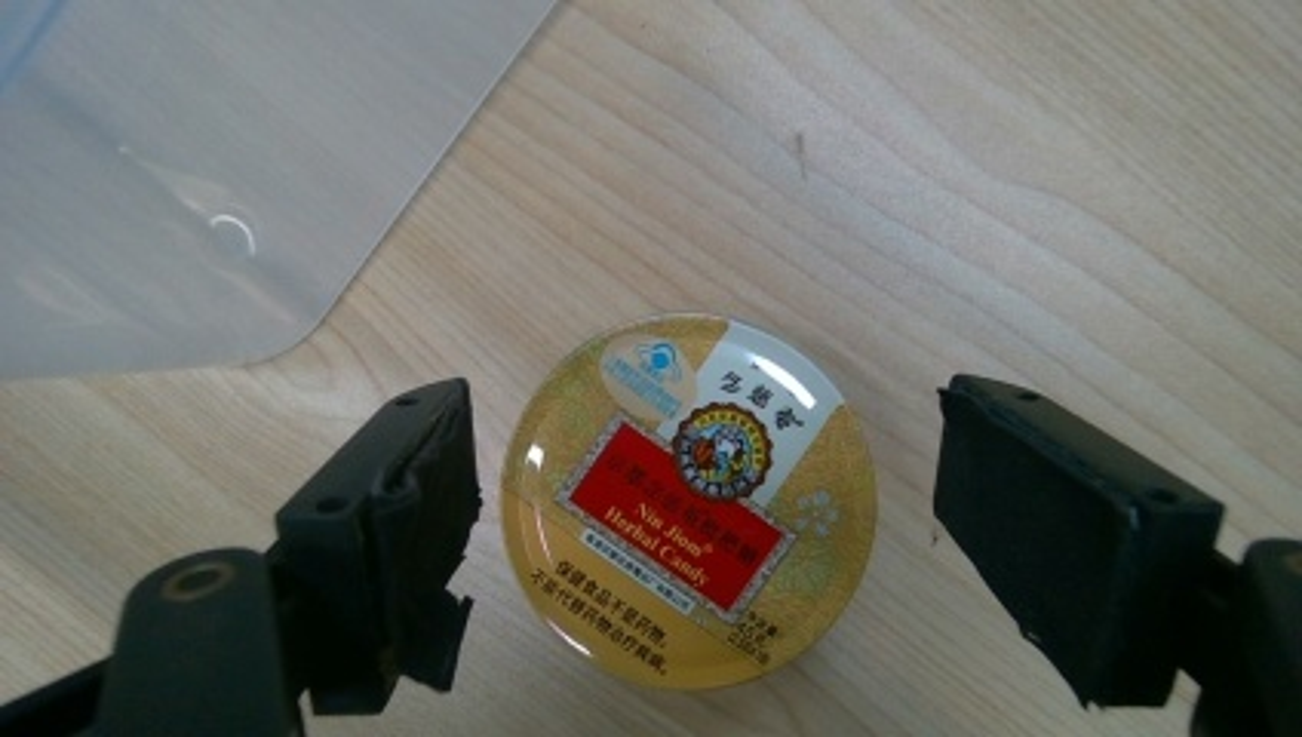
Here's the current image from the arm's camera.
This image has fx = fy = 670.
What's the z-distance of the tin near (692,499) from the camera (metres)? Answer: Depth: 0.123 m.
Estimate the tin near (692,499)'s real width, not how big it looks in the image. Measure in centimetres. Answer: The tin near (692,499): about 6.8 cm.
